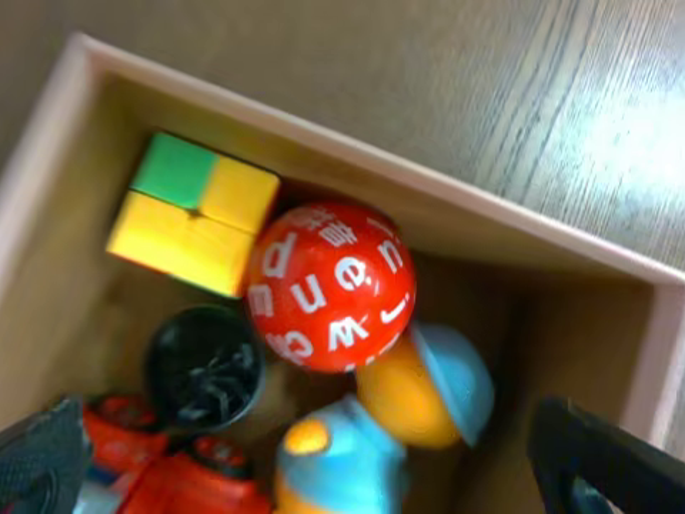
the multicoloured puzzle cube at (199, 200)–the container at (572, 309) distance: 15 centimetres.
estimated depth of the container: 17 centimetres.
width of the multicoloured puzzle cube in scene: 5 centimetres.
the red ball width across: 6 centimetres.
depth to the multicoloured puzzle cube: 18 centimetres.
